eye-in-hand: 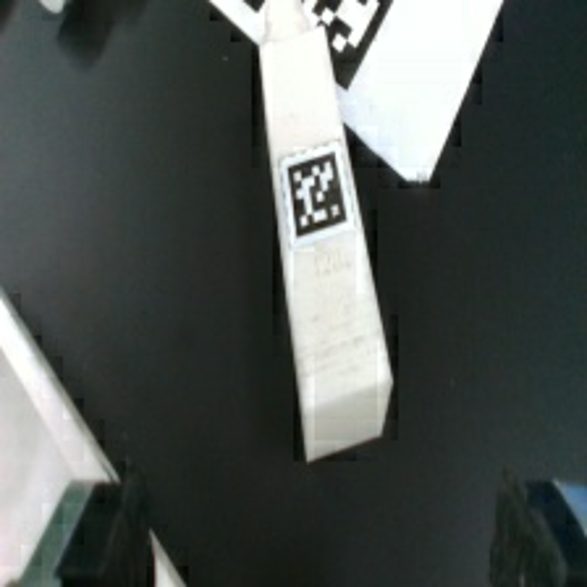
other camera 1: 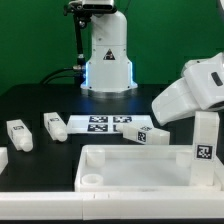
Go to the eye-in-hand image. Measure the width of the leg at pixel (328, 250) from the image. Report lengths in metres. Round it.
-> 0.03 m
